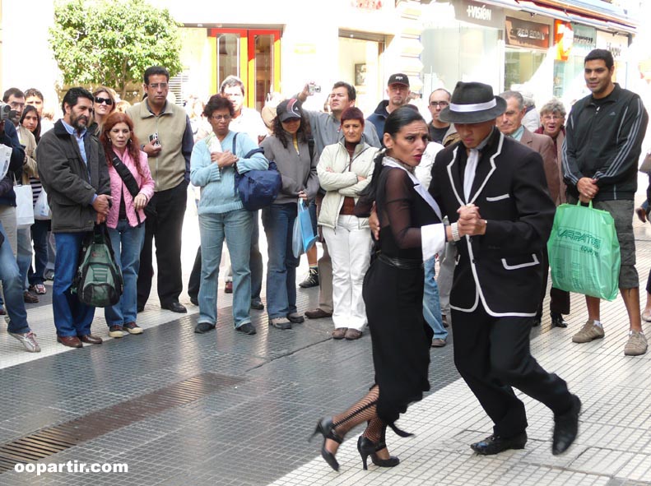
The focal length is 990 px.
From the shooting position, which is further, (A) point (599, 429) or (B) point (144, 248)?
(B) point (144, 248)

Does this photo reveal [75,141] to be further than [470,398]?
Yes

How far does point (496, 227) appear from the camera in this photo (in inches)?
175

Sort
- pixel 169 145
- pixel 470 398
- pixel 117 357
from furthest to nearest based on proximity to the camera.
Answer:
pixel 169 145 > pixel 117 357 > pixel 470 398

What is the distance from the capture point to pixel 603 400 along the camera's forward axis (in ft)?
19.5

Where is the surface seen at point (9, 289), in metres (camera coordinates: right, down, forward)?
(-2.30, 0.34, 7.20)

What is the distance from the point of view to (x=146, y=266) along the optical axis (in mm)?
8758

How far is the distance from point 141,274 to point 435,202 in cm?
455

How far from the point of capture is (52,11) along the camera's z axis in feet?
65.2

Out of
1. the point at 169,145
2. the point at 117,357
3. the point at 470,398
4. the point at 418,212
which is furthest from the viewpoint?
the point at 169,145

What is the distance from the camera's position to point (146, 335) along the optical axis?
788cm

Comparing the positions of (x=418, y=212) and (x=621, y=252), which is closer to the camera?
(x=418, y=212)

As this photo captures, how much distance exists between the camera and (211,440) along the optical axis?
5.33 metres

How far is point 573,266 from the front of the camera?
23.4ft

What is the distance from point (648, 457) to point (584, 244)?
7.77 feet

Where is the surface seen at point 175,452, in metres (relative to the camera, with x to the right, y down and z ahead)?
(-0.78, 1.09, 5.13)

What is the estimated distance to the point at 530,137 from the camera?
303 inches

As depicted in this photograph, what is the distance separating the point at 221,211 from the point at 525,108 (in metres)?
2.88

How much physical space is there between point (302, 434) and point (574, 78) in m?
30.3

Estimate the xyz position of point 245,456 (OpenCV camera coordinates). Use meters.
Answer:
(-0.41, 1.09, 5.06)

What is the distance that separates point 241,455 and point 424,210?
5.19 feet

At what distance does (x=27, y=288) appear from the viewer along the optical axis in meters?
9.51

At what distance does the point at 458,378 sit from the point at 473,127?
2.46m
